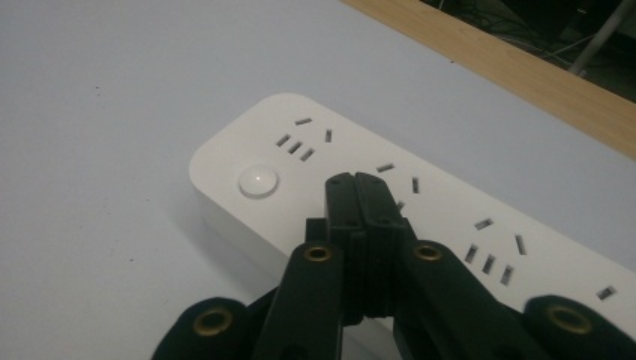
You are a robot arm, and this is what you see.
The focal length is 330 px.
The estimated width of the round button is 0.6 inches.
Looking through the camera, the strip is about 5.0 inches away.
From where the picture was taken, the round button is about 4.8 inches away.
